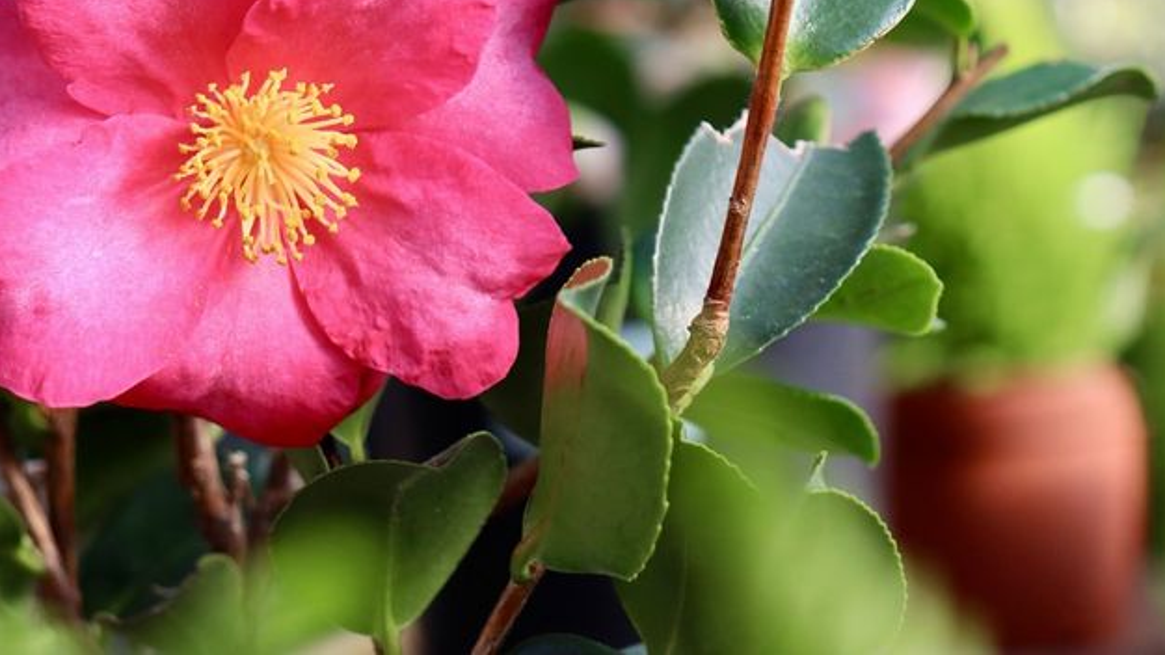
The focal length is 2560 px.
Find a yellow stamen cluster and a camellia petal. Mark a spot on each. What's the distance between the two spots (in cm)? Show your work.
Yellow stamen cluster: pixel (268, 162), depth ≈ 29.3 cm
Camellia petal: pixel (79, 265), depth ≈ 27.5 cm
Gap across the image ≈ 2.2 cm
Depth gap = 29.3 − 27.5 = 1.8 cm
Total distance = √(gap across the image² + depth gap²) = √(2.2² + 1.8²) = 2.8 cm
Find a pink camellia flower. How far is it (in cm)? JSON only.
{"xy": [250, 138], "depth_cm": 29.5}
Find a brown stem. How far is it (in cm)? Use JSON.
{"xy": [25, 501], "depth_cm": 35.8}
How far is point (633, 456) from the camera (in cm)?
26.1
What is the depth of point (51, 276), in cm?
27.2
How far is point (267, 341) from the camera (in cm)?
28.1
